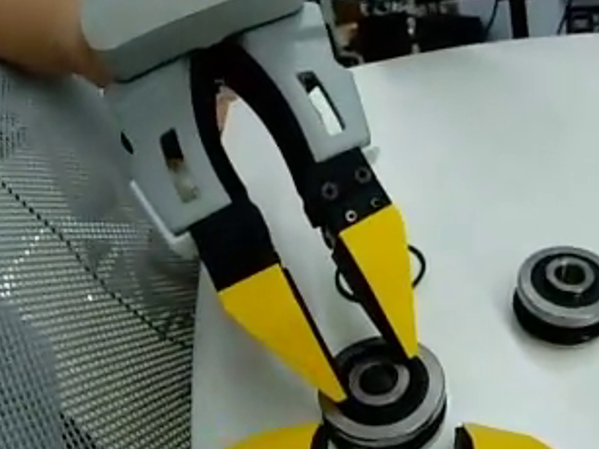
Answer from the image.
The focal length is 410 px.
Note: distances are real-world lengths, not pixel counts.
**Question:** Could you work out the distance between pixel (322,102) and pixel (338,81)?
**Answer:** Approx. 0.9 centimetres

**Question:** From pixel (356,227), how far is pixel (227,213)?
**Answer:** Approx. 3.9 centimetres

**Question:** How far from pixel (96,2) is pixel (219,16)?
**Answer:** Approx. 4.1 centimetres

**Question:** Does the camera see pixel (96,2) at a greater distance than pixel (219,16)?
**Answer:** No

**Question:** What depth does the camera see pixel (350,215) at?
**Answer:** Approx. 12.6 centimetres

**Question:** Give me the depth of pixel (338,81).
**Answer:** Approx. 13.5 centimetres

